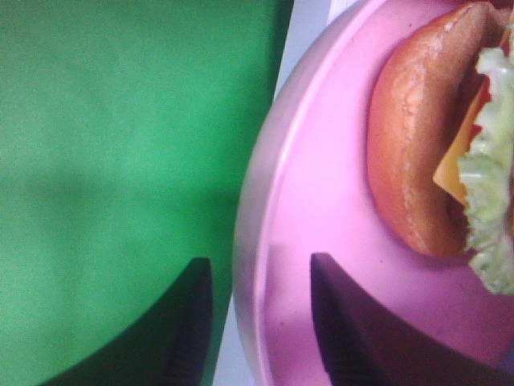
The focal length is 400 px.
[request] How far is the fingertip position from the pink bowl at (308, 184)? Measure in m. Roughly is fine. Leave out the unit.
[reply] 0.05
